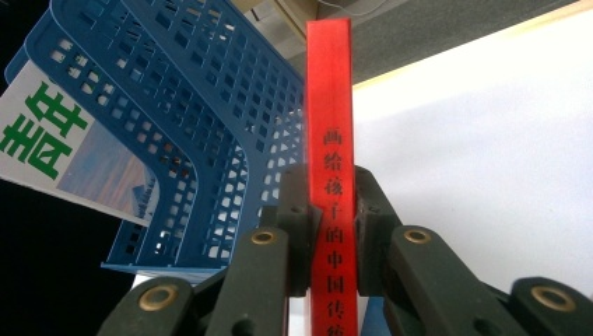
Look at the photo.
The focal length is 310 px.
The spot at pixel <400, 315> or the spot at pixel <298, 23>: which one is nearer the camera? the spot at pixel <400, 315>
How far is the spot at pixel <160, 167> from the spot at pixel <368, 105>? 275 millimetres
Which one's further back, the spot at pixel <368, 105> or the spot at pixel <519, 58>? the spot at pixel <368, 105>
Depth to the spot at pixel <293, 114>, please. 366 millimetres
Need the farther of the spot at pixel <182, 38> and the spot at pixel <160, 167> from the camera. the spot at pixel <160, 167>
